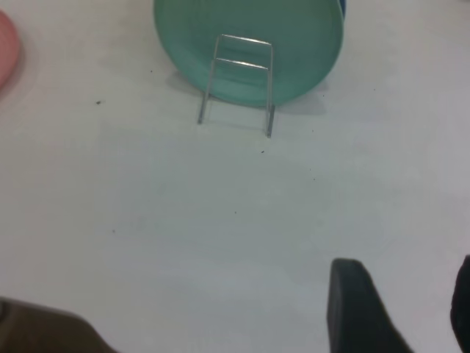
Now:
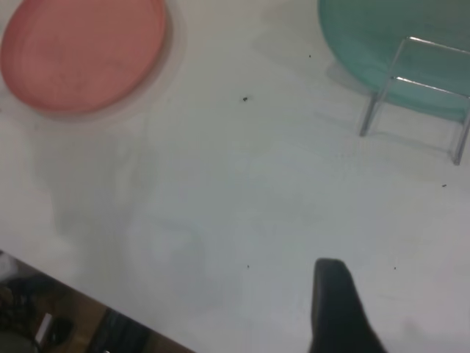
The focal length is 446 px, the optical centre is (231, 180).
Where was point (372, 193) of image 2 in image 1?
[212, 163]
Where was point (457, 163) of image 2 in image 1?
[269, 136]
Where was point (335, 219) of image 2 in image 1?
[186, 184]
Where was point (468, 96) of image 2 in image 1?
[269, 88]
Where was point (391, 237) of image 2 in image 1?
[230, 192]
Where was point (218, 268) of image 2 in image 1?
[86, 238]
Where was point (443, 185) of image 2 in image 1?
[262, 152]
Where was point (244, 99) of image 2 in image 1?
[98, 103]
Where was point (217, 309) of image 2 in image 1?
[87, 271]
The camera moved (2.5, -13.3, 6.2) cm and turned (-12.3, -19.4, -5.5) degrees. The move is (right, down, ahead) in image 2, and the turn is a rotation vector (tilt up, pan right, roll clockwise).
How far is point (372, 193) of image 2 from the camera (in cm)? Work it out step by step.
Match in image 1: (212, 163)
Lens distortion: small
With the camera's turn undone = (212, 163) rotated by (12.3, 19.4, 5.5) degrees = (376, 67)
Shift in y = 67 − 193 = -126 px
Pixels from centre = 67 − 180 = -113 px
Depth = (focal length × move down − pixels from centre × move ahead) ÷ shift = (446 × (-13.3) − (-113) × 6.2) ÷ (-126) = (-5931.8 − (-700.6)) ÷ (-126) = -5231.2 ÷ (-126) = 41.5 cm
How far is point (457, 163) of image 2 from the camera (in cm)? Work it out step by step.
Match in image 1: (269, 136)
Lens distortion: small
With the camera's turn undone = (269, 136) rotated by (12.3, 19.4, 5.5) degrees = (448, 38)
Shift in y = 38 − 163 = -125 px
Pixels from centre = 38 − 180 = -142 px
Depth = (focal length × move down − pixels from centre × move ahead) ÷ shift = (446 × (-13.3) − (-142) × 6.2) ÷ (-125) = (-5931.8 − (-880.4)) ÷ (-125) = -5051.4 ÷ (-125) = 40.4 cm
